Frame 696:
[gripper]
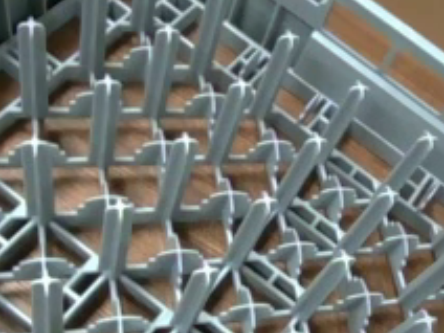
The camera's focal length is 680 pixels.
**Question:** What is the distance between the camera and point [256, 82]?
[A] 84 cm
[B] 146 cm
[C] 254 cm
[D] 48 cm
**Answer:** [D] 48 cm

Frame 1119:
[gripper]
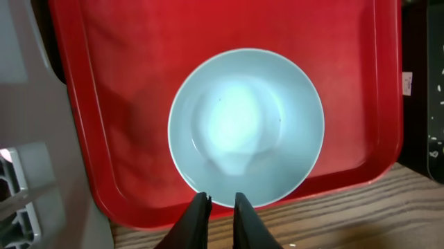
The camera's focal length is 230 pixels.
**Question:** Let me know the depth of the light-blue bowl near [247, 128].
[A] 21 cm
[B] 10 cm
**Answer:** [A] 21 cm

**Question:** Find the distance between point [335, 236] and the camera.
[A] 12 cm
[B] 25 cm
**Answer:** [B] 25 cm

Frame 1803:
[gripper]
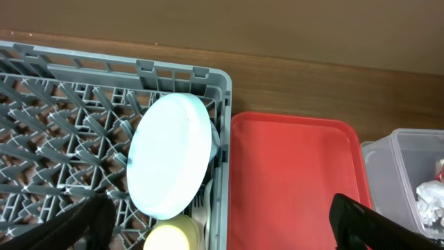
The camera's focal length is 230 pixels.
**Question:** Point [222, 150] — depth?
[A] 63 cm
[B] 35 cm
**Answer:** [B] 35 cm

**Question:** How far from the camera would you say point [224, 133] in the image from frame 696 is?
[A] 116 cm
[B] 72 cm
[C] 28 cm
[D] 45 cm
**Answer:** [D] 45 cm

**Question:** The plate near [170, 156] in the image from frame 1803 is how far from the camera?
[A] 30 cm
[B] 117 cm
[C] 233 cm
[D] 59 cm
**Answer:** [A] 30 cm

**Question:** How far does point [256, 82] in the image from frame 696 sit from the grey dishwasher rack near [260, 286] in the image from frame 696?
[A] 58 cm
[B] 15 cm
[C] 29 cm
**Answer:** [B] 15 cm

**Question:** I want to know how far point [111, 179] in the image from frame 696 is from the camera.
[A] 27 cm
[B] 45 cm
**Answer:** [B] 45 cm

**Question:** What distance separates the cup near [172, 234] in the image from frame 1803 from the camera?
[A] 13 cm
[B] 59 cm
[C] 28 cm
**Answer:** [C] 28 cm

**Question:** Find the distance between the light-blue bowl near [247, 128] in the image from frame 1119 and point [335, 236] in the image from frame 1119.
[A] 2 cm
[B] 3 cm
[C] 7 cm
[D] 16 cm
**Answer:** [D] 16 cm

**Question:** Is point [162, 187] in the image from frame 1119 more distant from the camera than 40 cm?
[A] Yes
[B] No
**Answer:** [B] No

